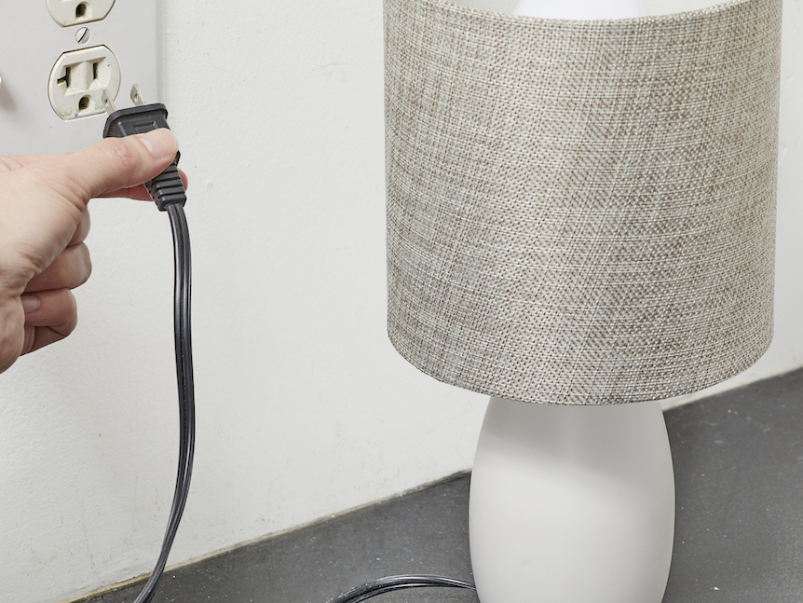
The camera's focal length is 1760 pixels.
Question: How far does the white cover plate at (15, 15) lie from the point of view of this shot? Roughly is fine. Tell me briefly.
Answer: Somewhere near 664 millimeters.

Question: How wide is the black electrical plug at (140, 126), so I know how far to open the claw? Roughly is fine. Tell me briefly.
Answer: 24 millimeters

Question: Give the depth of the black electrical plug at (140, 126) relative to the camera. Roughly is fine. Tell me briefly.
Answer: 651 millimeters or so.

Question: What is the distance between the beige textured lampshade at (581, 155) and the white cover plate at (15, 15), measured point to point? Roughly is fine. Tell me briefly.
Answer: Best guess: 221 millimeters.

